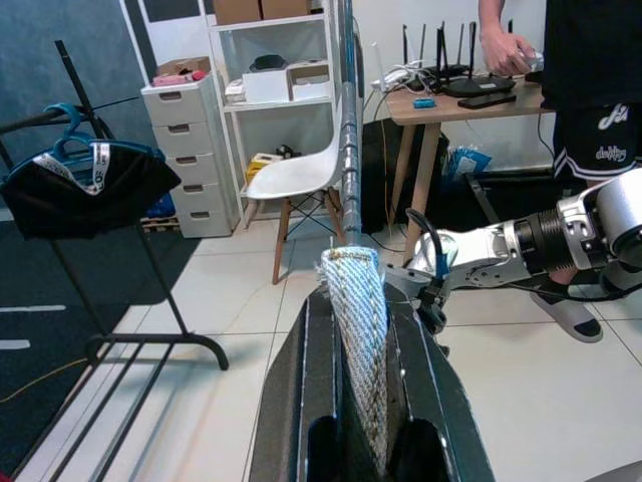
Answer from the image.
**Depth reading at the person near (592,90)? Reply in plain English.**
That's 947 millimeters.

**I want to know how far the point at (607,170) is from the camera. Reply in plain English.**
Approximately 997 millimeters.

**How much further from the lens than the point at (95,160) is the point at (606,349)? Reply in plain English.**
About 307 millimeters further away.

